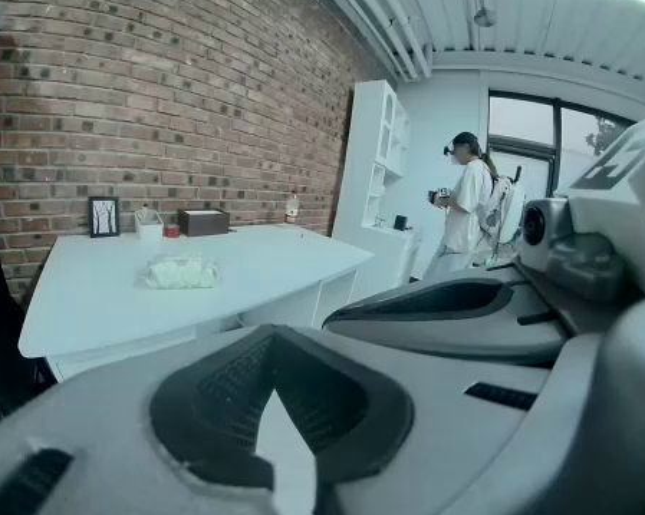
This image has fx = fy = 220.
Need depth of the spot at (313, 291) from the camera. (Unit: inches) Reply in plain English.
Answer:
Approximately 33.7 in.
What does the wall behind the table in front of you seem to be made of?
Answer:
It seems to be made of bricks.
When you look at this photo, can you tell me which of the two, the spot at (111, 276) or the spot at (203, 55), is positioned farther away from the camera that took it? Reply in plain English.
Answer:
The spot at (203, 55) is the farther one.
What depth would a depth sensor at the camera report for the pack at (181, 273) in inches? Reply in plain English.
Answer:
16.9 in.
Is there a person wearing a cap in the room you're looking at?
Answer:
Yes, there is.
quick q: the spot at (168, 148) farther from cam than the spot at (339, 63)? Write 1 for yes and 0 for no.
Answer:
0
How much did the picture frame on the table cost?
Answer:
Can't tell from the photo.
